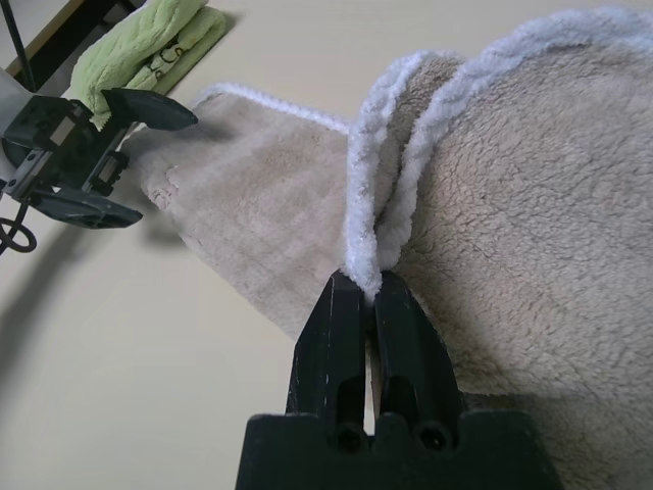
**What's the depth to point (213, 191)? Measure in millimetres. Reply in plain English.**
In camera coordinates, point (213, 191) has a depth of 285mm.

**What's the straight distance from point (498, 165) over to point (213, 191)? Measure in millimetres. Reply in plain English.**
The real-world distance between point (498, 165) and point (213, 191) is approximately 209mm.

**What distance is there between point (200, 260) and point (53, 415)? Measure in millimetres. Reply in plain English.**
The distance from point (200, 260) to point (53, 415) is 139mm.

